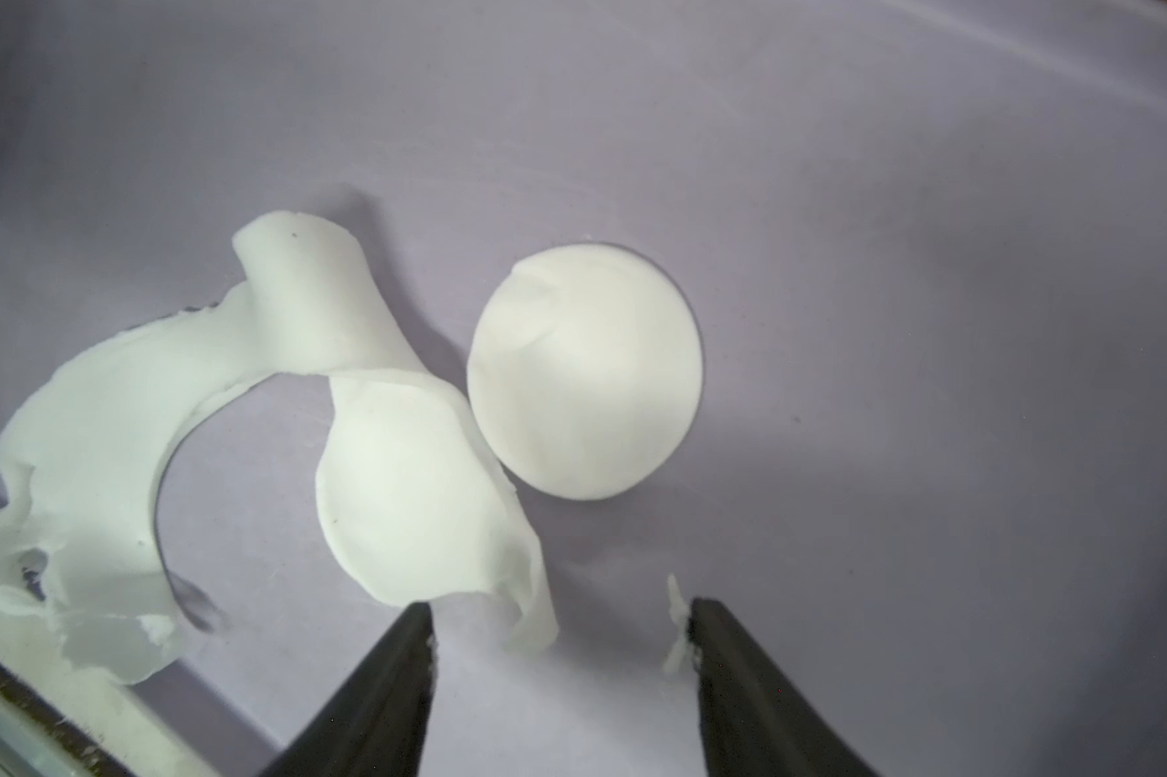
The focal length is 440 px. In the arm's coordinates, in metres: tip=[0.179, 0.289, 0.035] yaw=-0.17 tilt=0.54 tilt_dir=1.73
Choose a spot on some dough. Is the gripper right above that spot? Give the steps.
Dough: at (84, 447)
Going straight down, the gripper lands at: (574, 580)
Error right in the picture ≈ -0.175 m
Error up in the picture ≈ 0.030 m
Picture right, in the arm's axes = (cos(yaw), sin(yaw)) = (cos(-0.17), sin(-0.17)) = (0.986, -0.169)
Picture up, in the arm's axes = (-sin(yaw), cos(yaw)) = (0.169, 0.986)
Move = error right × picture right + error up × picture up = -0.175 × (0.986, -0.169) + 0.030 × (0.169, 0.986) = (-0.167, 0.059) m
New position = tip + move = (0.179, 0.289) + (-0.167, 0.059) = (0.012, 0.348) m
Length of the move = √((-0.167)² + 0.059²) = 0.177 m
Lined up (within 0.02 m)? 0.177 ≥ 0.02, so no
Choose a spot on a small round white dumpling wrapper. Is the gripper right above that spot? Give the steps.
Small round white dumpling wrapper: at (586, 349)
Going straight down, the gripper lands at: (574, 580)
Error right in the picture ≈ 0.004 m
Error up in the picture ≈ 0.060 m
Picture right, in the arm's axes = (cos(yaw), sin(yaw)) = (cos(-0.17), sin(-0.17)) = (0.986, -0.169)
Picture up, in the arm's axes = (-sin(yaw), cos(yaw)) = (0.169, 0.986)
Move = error right × picture right + error up × picture up = 0.004 × (0.986, -0.169) + 0.060 × (0.169, 0.986) = (0.014, 0.058) m
New position = tip + move = (0.179, 0.289) + (0.014, 0.058) = (0.193, 0.347) m
Length of the move = √(0.014² + 0.058²) = 0.060 m
Lined up (within 0.02 m)? 0.060 ≥ 0.02, so no
